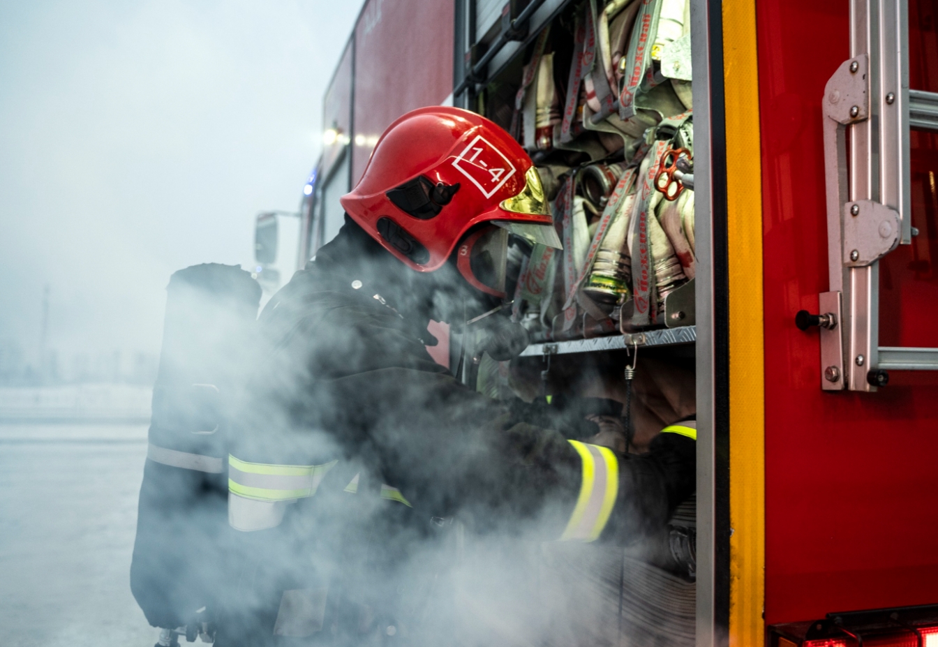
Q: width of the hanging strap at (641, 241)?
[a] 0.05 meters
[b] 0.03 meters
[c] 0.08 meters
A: b
